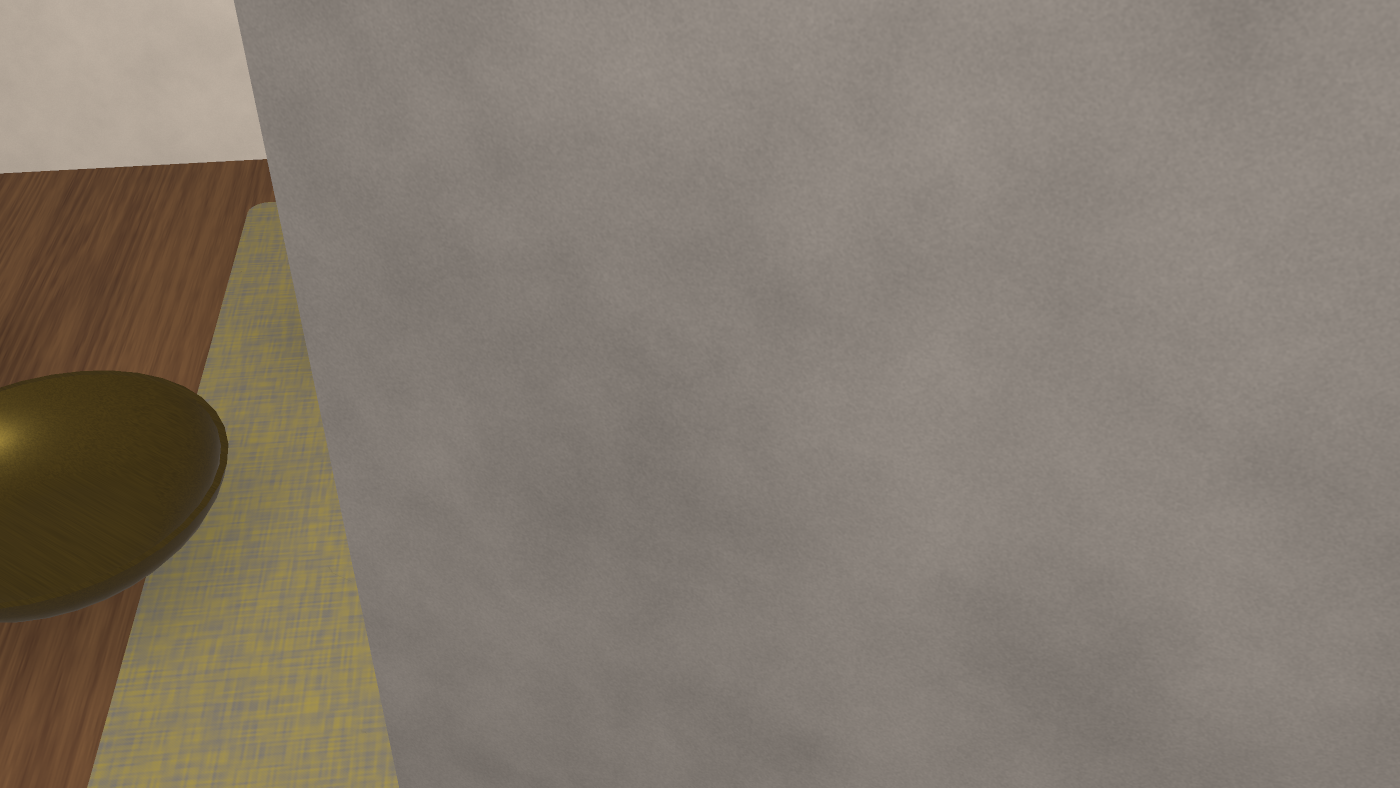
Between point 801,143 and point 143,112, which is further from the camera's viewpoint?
point 143,112

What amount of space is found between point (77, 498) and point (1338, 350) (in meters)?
0.53

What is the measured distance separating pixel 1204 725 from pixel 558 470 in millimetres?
141

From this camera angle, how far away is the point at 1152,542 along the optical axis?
24.7cm

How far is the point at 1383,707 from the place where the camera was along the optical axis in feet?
0.81

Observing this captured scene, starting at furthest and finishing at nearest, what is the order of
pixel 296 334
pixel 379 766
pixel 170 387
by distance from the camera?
pixel 296 334
pixel 170 387
pixel 379 766

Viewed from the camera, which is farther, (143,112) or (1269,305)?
(143,112)

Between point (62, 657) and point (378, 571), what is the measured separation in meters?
0.24

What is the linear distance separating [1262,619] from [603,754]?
175 millimetres

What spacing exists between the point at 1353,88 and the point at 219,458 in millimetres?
474

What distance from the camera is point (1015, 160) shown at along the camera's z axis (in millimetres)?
216

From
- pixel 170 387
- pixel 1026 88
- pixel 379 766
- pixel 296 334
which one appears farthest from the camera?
pixel 296 334

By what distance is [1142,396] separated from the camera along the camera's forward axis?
9.08 inches

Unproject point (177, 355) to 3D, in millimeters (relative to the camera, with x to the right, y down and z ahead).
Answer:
(-258, -19, 679)

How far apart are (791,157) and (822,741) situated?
14.8cm

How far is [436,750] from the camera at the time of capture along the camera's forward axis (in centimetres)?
39.0

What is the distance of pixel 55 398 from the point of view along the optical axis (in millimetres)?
604

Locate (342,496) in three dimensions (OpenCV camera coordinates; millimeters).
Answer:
(-88, 25, 339)

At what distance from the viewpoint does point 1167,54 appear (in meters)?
0.20

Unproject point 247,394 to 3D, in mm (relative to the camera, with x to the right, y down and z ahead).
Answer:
(-214, 0, 651)

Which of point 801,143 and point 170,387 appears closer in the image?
point 801,143

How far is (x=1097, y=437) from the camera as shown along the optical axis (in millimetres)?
239

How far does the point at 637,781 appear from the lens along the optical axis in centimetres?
35.8
